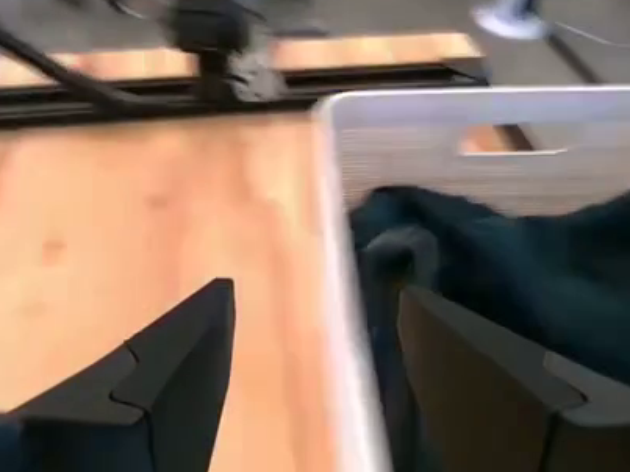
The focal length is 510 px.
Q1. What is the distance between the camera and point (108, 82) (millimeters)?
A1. about 671 mm

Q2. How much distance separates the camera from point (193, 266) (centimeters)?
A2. about 51.4 cm

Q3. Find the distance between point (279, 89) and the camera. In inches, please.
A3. about 27.2 in

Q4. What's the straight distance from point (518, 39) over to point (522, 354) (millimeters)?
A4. about 2660 mm

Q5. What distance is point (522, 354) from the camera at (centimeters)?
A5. about 7.7 cm

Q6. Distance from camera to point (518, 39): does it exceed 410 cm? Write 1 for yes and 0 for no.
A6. 0

